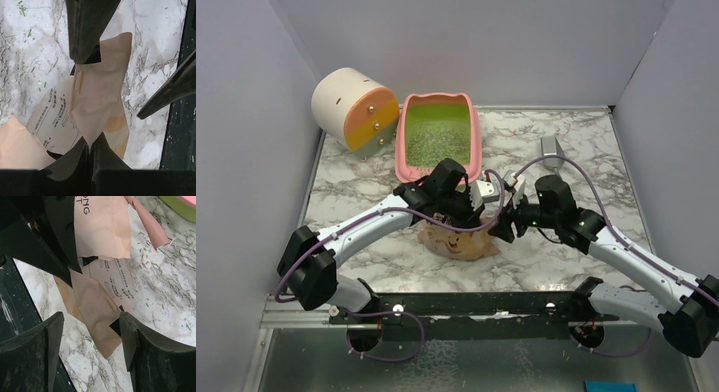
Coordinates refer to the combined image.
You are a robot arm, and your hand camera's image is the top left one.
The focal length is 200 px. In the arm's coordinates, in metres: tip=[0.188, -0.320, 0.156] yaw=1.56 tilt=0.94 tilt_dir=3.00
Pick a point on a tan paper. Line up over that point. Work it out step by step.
Tan paper: pixel (101, 94)
Spot straight below the gripper: (79, 129)
Error right in the image ≈ 0.001 m
Error up in the image ≈ 0.028 m
Image right, in the arm's axes = (cos(yaw), sin(yaw)) = (cos(1.56), sin(1.56)) = (0.011, 1.000)
Image up, in the arm's axes = (-sin(yaw), cos(yaw)) = (-1.000, 0.011)
Move = error right · image right + error up · image up = 0.001 · (0.011, 1.000) + 0.028 · (-1.000, 0.011) = (-0.028, 0.001) m
Goal = tip + move = (0.188, -0.320) + (-0.028, 0.001) = (0.160, -0.319) m
Distance to move = √((-0.028)² + 0.001²) = 0.028 m
Lined up to begin with (within 0.02 m)? 0.028 ≥ 0.02, so no
